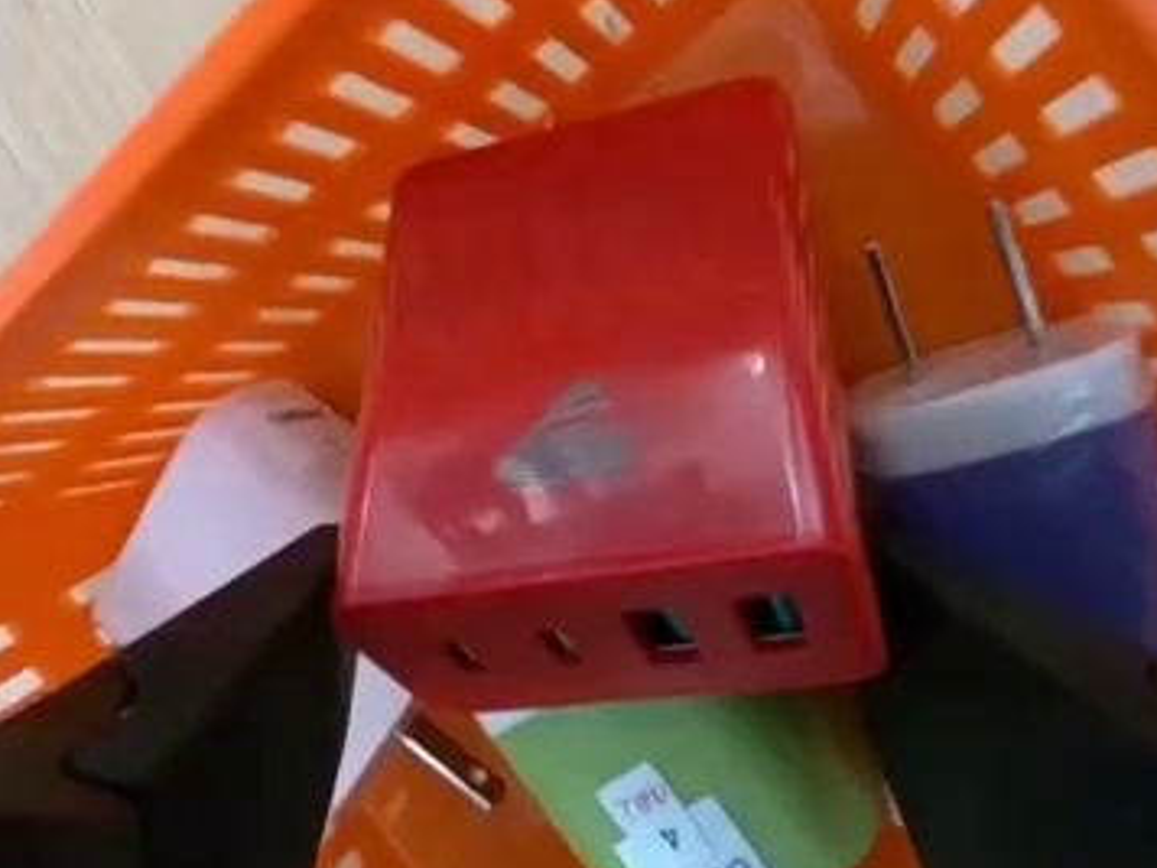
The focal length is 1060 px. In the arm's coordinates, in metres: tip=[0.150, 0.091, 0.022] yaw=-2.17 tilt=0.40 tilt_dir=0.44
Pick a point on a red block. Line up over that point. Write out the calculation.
Red block: at (599, 508)
Spot straight below the gripper: (615, 571)
Gap right in the picture ~ 0.005 m
Gap up in the picture ~ 0.014 m
Picture right, in the arm's axes = (cos(yaw), sin(yaw)) = (cos(-2.17), sin(-2.17)) = (-0.564, -0.826)
Picture up, in the arm's axes = (-sin(yaw), cos(yaw)) = (0.826, -0.564)
Move = gap right * picture right + gap up * picture up = 0.005 * (-0.564, -0.826) + 0.014 * (0.826, -0.564) = (0.009, -0.012) m
Target = tip + move = (0.150, 0.091) + (0.009, -0.012) = (0.159, 0.079) m
Distance to move = sqrt(0.009**2 + (-0.012)**2) = 0.015 m
Lined up to begin with (within 0.02 m)? 0.015 < 0.02, so yes
